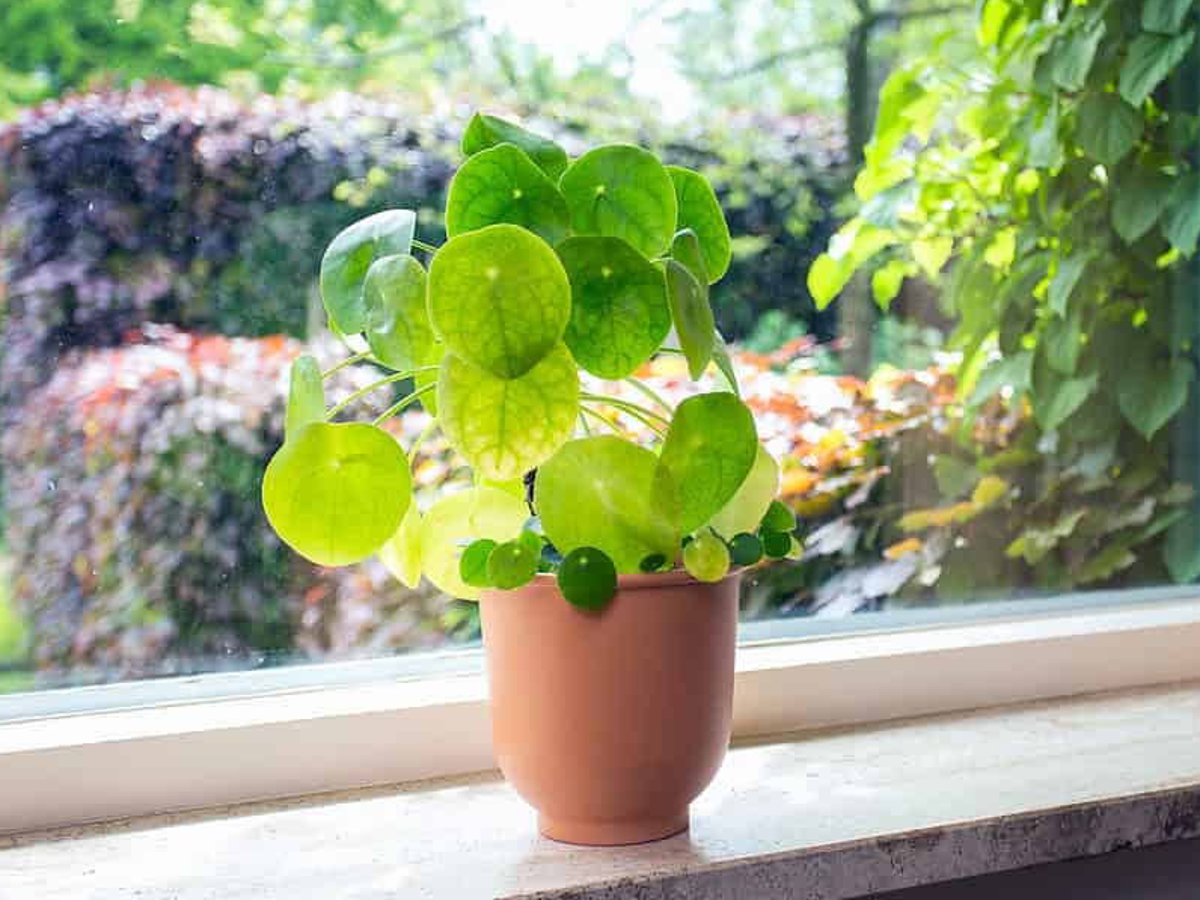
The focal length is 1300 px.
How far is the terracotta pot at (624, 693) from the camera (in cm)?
81.4
